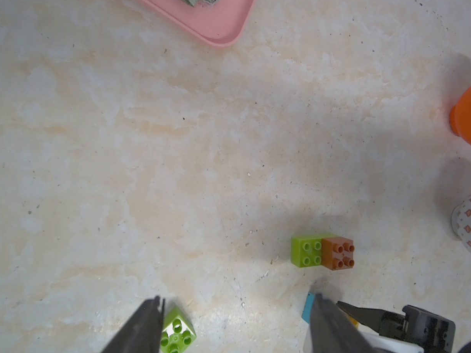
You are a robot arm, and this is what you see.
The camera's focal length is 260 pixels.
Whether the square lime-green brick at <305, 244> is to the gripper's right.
yes
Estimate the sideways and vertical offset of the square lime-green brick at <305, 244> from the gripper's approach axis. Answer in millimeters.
right 90 millimetres, down 135 millimetres
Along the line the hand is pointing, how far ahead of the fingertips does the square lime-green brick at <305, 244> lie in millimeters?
168 millimetres
